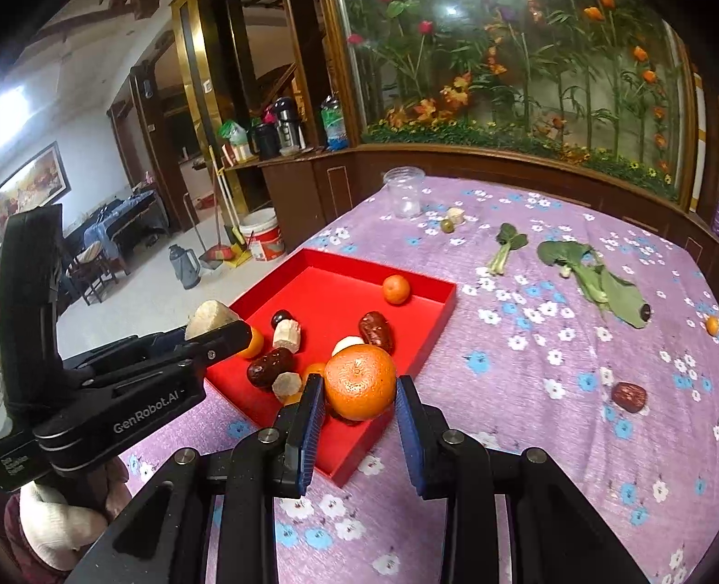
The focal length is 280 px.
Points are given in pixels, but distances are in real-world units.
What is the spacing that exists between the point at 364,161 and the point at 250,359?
1373mm

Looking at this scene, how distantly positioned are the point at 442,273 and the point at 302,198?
140.0cm

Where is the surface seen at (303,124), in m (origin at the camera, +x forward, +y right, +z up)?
(1.531, -0.346, 1.065)

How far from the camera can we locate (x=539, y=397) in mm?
206

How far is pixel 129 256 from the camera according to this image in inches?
109.10

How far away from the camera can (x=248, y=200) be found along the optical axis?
202.2 centimetres

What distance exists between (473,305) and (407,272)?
3.44 inches

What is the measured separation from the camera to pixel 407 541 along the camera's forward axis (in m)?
0.136

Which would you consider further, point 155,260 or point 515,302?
point 155,260

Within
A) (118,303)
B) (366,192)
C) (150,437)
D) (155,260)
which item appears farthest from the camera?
(155,260)

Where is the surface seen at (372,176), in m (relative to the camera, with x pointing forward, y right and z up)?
(1.453, 0.072, 0.633)

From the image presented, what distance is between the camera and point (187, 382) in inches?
3.76

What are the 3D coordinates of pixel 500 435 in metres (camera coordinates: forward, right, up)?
(0.190, 0.117, -0.117)

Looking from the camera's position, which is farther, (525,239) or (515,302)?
(525,239)

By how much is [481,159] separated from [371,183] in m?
0.621

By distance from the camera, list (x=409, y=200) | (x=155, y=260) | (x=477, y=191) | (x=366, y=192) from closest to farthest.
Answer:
(x=409, y=200)
(x=477, y=191)
(x=366, y=192)
(x=155, y=260)

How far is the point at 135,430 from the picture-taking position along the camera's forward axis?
70 millimetres

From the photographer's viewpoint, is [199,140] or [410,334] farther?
[199,140]

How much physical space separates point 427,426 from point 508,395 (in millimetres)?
183

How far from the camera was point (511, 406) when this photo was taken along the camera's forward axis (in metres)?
0.208

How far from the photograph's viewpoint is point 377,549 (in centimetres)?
13.3

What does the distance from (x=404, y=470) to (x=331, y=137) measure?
5.131ft

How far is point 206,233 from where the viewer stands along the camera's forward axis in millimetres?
2807
